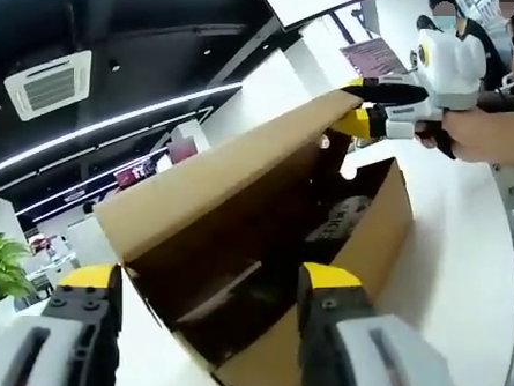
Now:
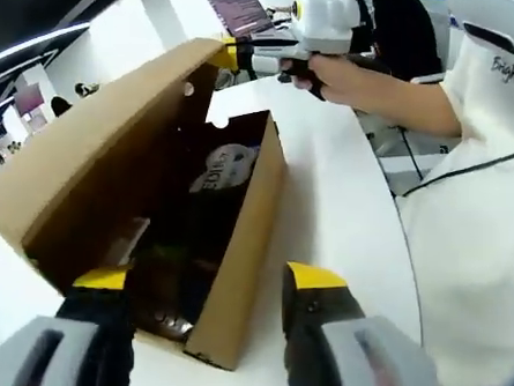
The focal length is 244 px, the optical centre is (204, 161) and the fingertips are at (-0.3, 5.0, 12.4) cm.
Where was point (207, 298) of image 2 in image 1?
[264, 334]
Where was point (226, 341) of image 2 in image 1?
out of view
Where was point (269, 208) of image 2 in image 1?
[383, 260]
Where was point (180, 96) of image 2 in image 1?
[316, 148]
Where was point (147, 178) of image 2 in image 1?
[268, 223]
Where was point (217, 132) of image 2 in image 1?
[346, 184]
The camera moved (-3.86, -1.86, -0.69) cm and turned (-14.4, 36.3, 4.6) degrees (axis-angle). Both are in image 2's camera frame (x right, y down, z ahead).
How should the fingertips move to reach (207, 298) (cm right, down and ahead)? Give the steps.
Same point in image 1: (264, 334)
Lens distortion: too large to triangulate
Depth ≈ 12.9 cm
Right of the camera ≈ 0.2 cm
Down from the camera ≈ 8.1 cm
From the fingertips = (right, down, depth) - fingertips = (0.2, 8.1, 12.9) - (-0.3, 5.0, 12.4) = (0.5, 3.1, 0.5) cm
Would closing now pinch that exact spot? no
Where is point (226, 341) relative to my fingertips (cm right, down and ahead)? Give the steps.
Same point in image 1: out of view, so can't triangulate
Depth ≈ 14.5 cm
Right of the camera ≈ 1.7 cm
Down from the camera ≈ 13.4 cm
From the fingertips = (right, down, depth) - fingertips = (1.7, 13.4, 14.5) - (-0.3, 5.0, 12.4) = (2.0, 8.4, 2.1) cm
Would closing now pinch that exact spot? no
